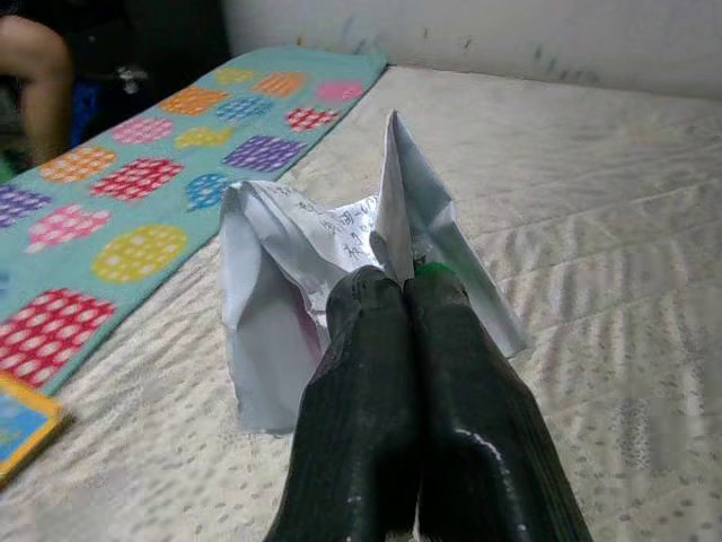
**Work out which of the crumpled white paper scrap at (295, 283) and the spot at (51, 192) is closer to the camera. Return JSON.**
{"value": "crumpled white paper scrap at (295, 283)"}

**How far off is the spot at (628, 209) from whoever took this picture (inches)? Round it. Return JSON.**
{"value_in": 29}

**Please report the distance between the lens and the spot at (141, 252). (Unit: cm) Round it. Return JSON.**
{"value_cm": 69}

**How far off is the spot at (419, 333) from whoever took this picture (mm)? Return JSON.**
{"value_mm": 74}

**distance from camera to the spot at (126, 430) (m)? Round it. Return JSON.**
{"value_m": 0.47}

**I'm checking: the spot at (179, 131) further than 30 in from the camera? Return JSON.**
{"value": true}

